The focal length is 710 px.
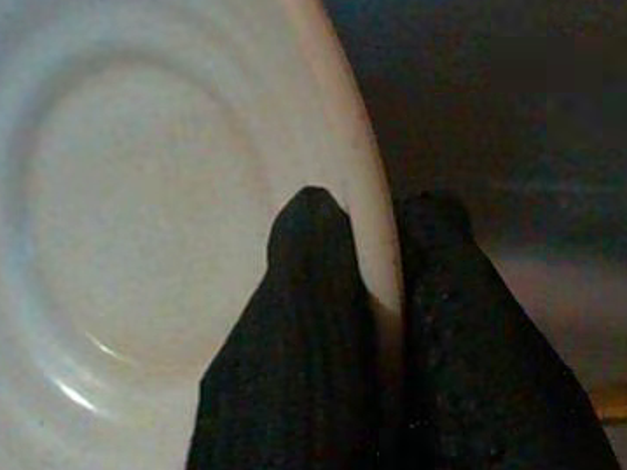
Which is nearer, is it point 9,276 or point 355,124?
point 355,124

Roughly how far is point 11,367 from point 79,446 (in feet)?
0.081

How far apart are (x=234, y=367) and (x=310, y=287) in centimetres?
1.1

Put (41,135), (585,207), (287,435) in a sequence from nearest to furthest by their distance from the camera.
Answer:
(287,435), (41,135), (585,207)

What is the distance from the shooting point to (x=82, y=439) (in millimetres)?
155

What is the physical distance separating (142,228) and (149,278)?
0.035 feet

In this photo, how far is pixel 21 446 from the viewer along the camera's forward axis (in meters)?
0.160

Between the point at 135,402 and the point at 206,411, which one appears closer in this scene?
the point at 206,411

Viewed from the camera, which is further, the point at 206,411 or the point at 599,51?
the point at 599,51

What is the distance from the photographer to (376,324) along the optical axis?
0.075 meters

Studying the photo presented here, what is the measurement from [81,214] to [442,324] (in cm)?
10.0

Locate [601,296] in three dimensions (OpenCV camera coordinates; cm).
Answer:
(14.4, 3.0, 34.8)

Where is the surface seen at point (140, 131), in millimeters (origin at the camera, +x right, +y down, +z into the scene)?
(-33, -20, 132)

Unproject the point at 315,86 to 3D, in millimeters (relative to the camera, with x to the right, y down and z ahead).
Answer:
(0, -16, 71)

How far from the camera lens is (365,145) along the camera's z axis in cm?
7.3

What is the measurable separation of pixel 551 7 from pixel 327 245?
239 mm

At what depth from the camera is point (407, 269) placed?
0.077 m

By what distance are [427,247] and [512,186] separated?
0.886 ft

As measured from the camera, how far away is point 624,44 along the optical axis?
278 mm

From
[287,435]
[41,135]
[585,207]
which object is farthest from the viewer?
[585,207]

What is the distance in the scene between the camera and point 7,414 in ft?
0.529

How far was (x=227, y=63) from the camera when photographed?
0.112 metres

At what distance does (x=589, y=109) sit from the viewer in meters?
0.300
